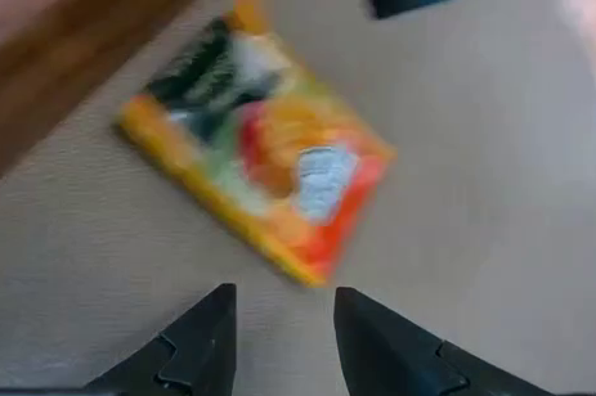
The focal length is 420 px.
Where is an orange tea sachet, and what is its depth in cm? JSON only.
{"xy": [260, 143], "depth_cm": 12.8}
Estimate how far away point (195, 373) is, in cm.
6.2
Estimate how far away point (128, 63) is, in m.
0.119
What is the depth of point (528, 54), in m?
0.238
